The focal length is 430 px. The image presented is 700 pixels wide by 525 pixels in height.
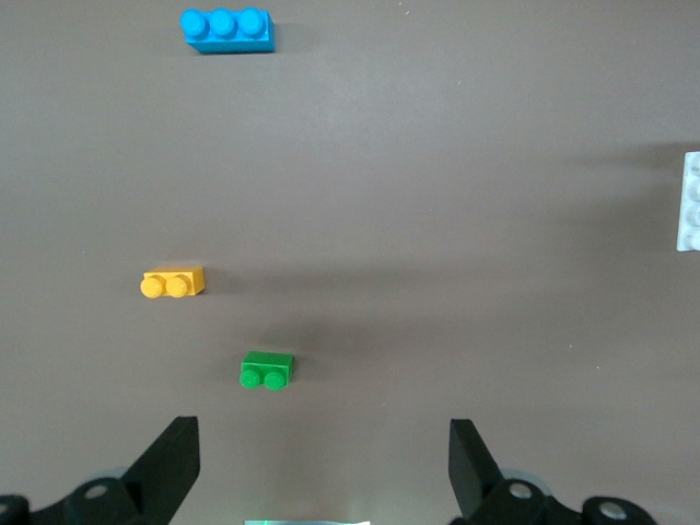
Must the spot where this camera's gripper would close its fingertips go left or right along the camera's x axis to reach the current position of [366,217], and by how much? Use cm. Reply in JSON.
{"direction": "right", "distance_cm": 2.8}

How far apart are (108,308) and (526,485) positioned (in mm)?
599

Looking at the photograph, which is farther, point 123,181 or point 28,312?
point 28,312

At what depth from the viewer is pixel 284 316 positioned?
1.906 ft

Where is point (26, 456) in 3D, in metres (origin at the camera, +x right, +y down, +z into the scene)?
(-0.484, 0.281, 0.623)

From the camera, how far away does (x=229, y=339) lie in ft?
1.930

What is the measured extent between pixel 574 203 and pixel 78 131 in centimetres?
64.0

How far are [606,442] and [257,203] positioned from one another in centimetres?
61.0

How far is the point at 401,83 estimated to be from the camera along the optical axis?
1.698ft

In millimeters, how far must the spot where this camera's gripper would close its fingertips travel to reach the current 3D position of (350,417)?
476

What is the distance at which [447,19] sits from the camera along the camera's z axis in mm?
502

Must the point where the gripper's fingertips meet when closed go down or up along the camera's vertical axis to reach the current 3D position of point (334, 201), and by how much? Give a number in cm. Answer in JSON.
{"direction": "up", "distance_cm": 14.7}

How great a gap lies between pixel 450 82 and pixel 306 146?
0.193m

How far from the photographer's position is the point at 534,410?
0.612 m

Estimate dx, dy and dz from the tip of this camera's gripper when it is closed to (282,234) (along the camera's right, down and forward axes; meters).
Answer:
(-0.082, -0.105, 0.393)

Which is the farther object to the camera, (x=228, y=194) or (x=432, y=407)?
(x=432, y=407)

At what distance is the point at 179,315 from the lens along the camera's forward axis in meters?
0.581

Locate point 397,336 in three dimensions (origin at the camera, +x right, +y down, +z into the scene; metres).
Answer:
(0.061, 0.096, 0.588)

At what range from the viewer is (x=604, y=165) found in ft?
1.765

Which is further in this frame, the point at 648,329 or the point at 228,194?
the point at 648,329

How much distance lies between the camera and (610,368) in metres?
0.598

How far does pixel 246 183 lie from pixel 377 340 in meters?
0.274

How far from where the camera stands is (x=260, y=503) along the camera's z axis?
0.645m

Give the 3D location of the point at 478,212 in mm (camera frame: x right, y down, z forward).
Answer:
(163, -71, 552)

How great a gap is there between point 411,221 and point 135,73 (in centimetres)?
38.8
